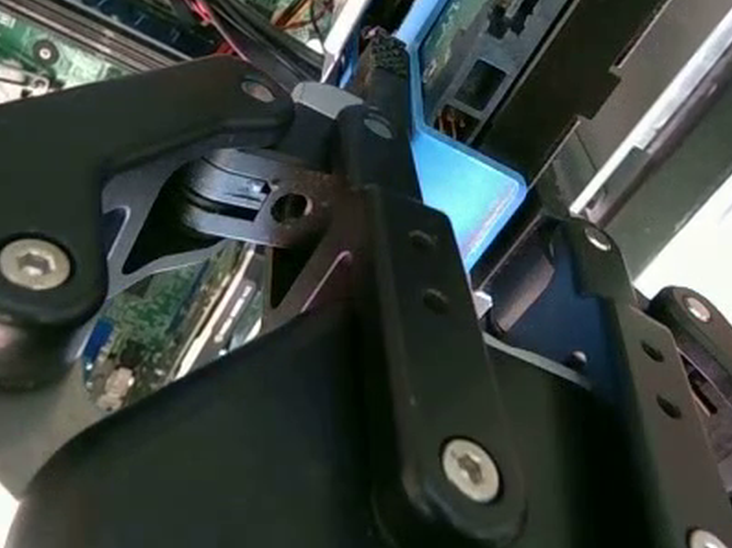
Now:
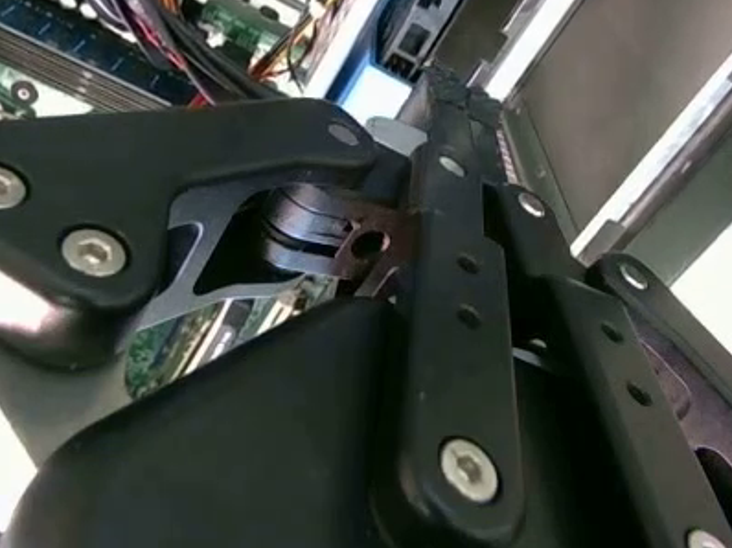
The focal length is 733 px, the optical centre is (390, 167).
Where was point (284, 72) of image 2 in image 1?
[307, 24]
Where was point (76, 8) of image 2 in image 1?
out of view
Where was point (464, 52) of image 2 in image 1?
out of view
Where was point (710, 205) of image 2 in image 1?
out of view
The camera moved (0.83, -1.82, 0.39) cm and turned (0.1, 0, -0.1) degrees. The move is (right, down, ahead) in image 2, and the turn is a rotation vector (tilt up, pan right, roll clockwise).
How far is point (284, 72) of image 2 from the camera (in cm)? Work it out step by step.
In image 1: (307, 24)
Lens distortion: small
Without the rotation = (307, 24) rotated by (-0.1, 0, 0.1) degrees = (307, 25)
Disparity in y = 25 − 72 = -47 px
Pixels from centre = 25 − 167 = -142 px
Depth = (focal length × move down − pixels from centre × move ahead) / disparity = (733 × (-1.82) − (-142) × 0.39) / (-47) = (-1334.06 − (-55.38)) / (-47) = -1278.68 / (-47) = 27.2 cm
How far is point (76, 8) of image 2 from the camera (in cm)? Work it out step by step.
In image 1: out of view, so can't triangulate
Depth by eye ≈ 30.9 cm
